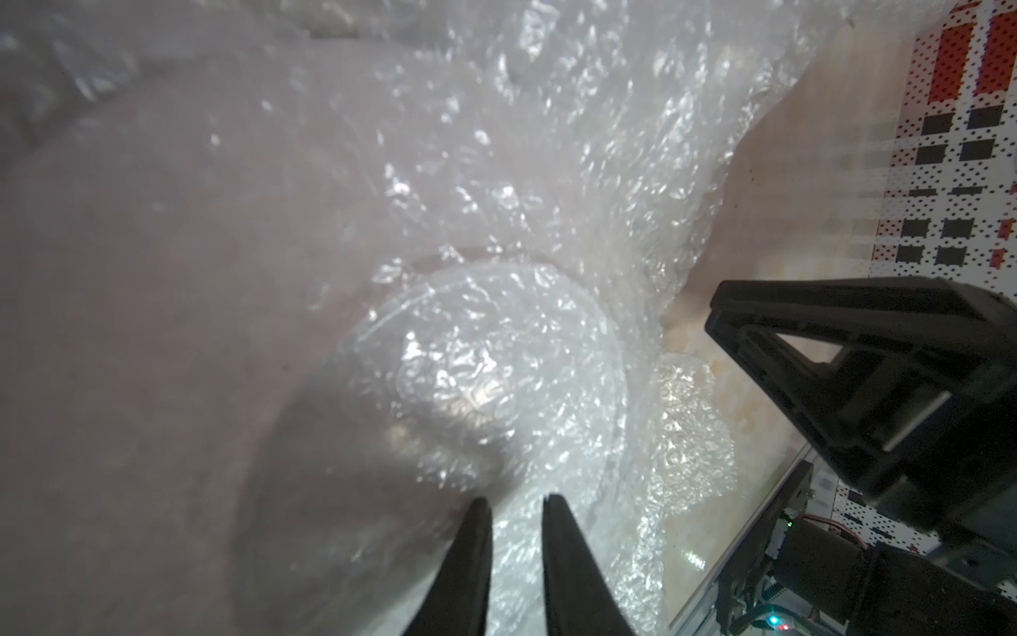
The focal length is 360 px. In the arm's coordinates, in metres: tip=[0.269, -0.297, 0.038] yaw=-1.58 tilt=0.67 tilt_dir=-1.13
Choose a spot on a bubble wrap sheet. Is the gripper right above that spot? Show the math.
Bubble wrap sheet: pixel (520, 140)
Where the gripper would land: (496, 499)
Gap right in the picture ≈ 0.006 m
Gap up in the picture ≈ 0.090 m
Picture right, in the arm's axes = (cos(yaw), sin(yaw)) = (cos(-1.58), sin(-1.58)) = (-0.009, -1.000)
Picture up, in the arm's axes = (-sin(yaw), cos(yaw)) = (1.000, -0.009)
Move = gap right * picture right + gap up * picture up = 0.006 * (-0.009, -1.000) + 0.090 * (1.000, -0.009) = (0.090, -0.007) m
Target = tip + move = (0.269, -0.297) + (0.090, -0.007) = (0.359, -0.304) m
Length of the move = sqrt(0.090^2 + (-0.007)^2) = 0.090 m
Lined up (within 0.02 m)? 0.090 >= 0.02, so no
